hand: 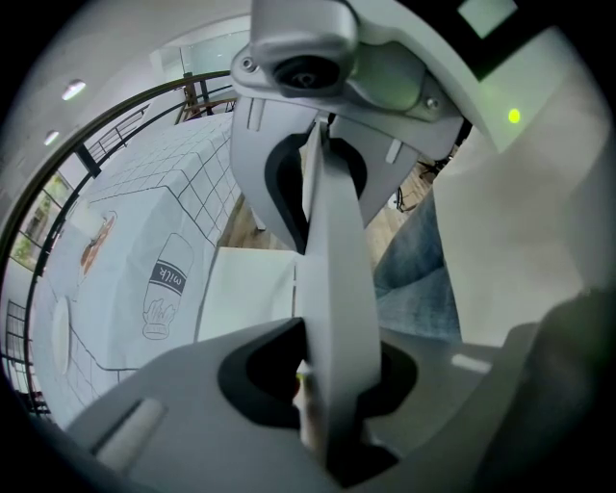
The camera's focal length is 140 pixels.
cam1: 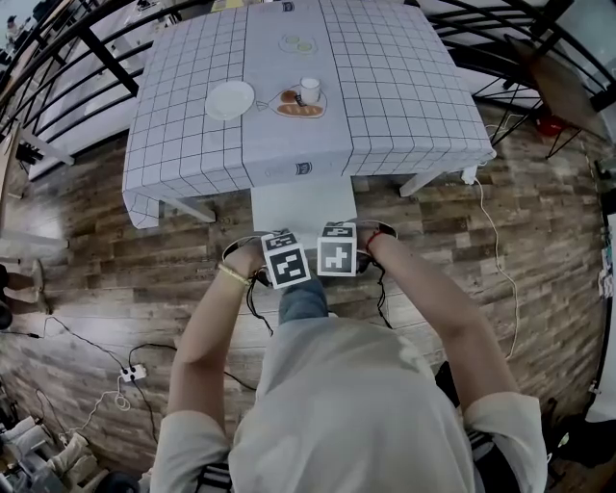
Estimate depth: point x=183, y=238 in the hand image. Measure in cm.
Looks like 23.4 centimetres.

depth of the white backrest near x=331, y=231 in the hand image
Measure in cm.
The camera is 7.1 centimetres from the white backrest near x=331, y=231 in the hand image.

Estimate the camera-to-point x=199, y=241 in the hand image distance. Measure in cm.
I'd estimate 28.9 centimetres.

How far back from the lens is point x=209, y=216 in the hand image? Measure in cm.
31.9 centimetres from the camera.

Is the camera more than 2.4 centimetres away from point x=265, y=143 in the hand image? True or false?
true

